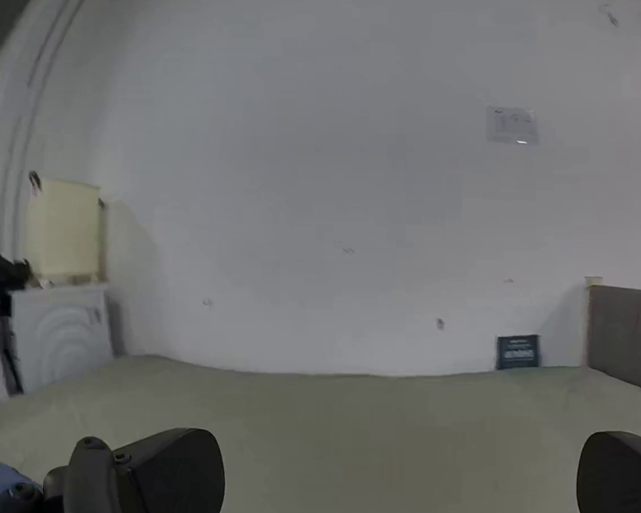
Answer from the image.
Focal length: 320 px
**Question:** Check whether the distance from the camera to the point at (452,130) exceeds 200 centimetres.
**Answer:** Nope.

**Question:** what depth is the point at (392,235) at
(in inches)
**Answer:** 46.4

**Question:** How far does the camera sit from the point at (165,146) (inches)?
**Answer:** 58.9

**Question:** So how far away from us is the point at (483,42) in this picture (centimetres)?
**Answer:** 110.1

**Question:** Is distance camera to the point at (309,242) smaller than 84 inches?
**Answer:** Yep.

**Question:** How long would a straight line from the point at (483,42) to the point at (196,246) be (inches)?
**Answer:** 62.2

